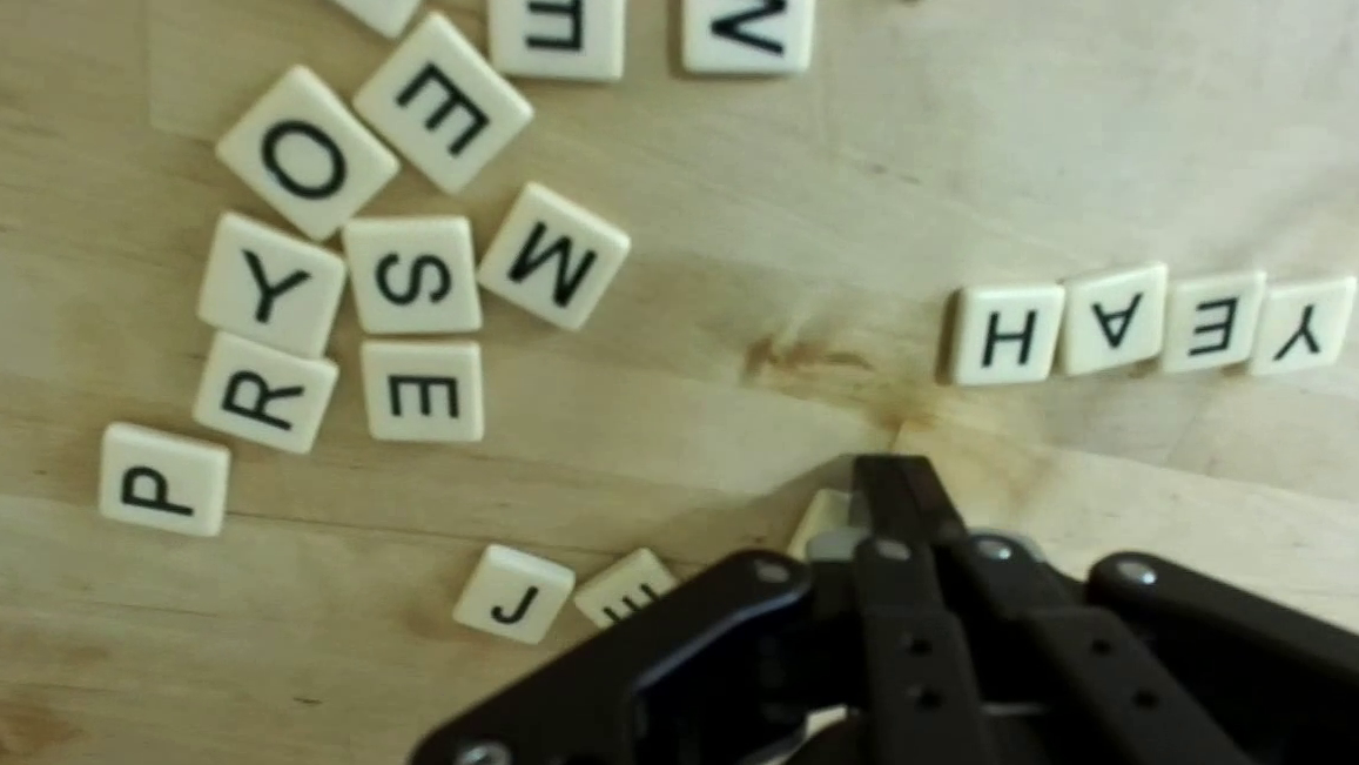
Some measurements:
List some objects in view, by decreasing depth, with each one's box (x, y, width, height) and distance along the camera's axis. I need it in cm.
1. white letter tile: [453, 545, 123, 99], 17.0 cm
2. white letter tile: [1249, 277, 109, 99], 16.3 cm
3. white letter tile: [1160, 271, 106, 102], 16.0 cm
4. white letter tile: [1061, 263, 107, 113], 15.7 cm
5. white letter tile: [950, 284, 115, 101], 15.6 cm
6. white letter tile: [99, 422, 132, 115], 14.7 cm
7. white letter tile: [362, 341, 122, 101], 14.6 cm
8. white letter tile: [194, 333, 144, 121], 14.1 cm
9. white letter tile: [478, 183, 153, 147], 13.7 cm
10. white letter tile: [343, 216, 139, 118], 13.6 cm
11. white letter tile: [197, 212, 150, 145], 13.3 cm
12. white letter tile: [216, 67, 183, 174], 12.4 cm
13. white letter tile: [354, 13, 179, 181], 12.4 cm

